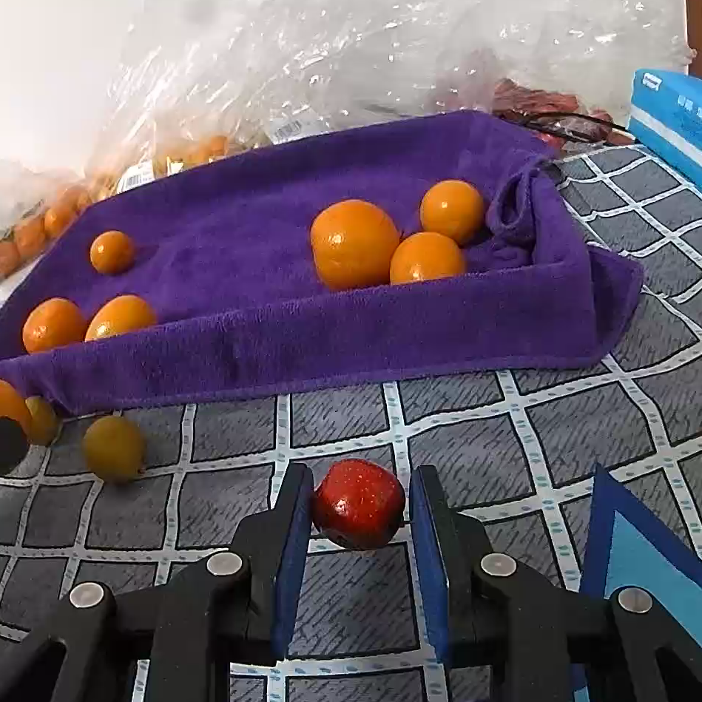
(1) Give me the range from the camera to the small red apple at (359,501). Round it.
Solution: The small red apple at (359,501) sits about 10 cm away.
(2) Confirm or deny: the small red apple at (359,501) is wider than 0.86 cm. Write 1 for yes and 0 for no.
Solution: 1
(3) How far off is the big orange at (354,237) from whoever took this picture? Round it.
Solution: The big orange at (354,237) sits about 19 cm away.
